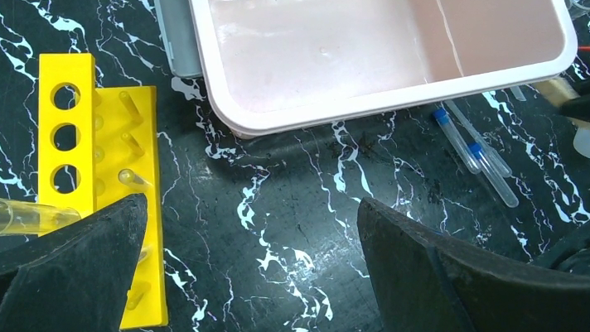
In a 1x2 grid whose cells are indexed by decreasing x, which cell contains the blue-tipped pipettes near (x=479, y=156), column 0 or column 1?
Column 0.

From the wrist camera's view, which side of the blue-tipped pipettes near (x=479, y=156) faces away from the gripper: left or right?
Right.

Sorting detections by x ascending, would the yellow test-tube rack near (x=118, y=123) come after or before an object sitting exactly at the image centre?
Before.

